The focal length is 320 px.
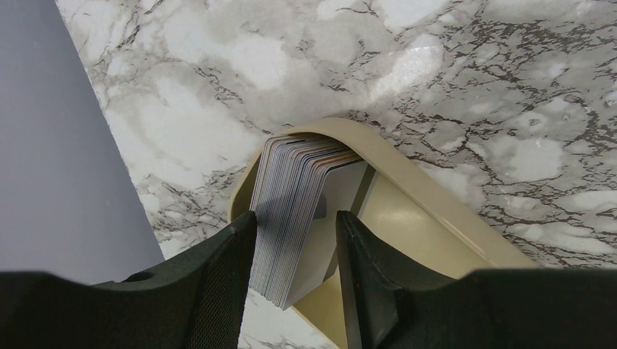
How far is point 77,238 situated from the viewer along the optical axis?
0.270 m

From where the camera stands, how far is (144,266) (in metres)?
0.316

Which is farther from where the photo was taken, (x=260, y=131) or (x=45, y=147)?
(x=45, y=147)

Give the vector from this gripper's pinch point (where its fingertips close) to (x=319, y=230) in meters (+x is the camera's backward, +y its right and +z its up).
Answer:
(-0.003, 0.011, -0.007)

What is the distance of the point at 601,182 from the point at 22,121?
14.76 inches

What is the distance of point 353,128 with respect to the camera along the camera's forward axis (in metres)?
0.154

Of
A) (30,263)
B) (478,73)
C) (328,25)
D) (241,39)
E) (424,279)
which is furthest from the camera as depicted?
(30,263)

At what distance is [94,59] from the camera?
24.6 cm

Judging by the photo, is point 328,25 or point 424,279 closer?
point 424,279

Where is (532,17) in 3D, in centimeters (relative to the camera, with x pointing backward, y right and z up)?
(-13.0, 9.2, 6.7)

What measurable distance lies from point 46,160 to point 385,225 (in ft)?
0.902

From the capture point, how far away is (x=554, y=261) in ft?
0.511

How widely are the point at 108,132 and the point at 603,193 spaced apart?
36.2 cm

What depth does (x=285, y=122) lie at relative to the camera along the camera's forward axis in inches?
7.63

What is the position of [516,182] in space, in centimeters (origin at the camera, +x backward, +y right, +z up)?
(-15.2, 10.0, -0.2)

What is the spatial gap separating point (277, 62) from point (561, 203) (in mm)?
163

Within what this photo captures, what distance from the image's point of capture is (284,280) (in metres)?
0.157

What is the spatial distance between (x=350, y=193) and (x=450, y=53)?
0.081 m

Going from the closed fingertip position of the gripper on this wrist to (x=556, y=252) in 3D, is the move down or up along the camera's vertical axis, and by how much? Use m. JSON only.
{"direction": "down", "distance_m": 0.018}

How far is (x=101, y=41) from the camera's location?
0.237m

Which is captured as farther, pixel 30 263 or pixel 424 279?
pixel 30 263

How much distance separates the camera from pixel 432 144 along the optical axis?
16.2 centimetres

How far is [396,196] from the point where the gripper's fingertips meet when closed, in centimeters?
6.2

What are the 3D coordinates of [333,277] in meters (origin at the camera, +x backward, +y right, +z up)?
(-0.206, 0.015, -0.065)

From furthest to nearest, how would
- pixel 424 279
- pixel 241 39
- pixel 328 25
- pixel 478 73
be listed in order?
pixel 241 39, pixel 328 25, pixel 478 73, pixel 424 279

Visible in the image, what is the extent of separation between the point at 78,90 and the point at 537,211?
0.357 meters

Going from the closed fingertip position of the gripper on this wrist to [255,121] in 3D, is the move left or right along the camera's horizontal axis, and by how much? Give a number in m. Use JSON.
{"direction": "left", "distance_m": 0.028}
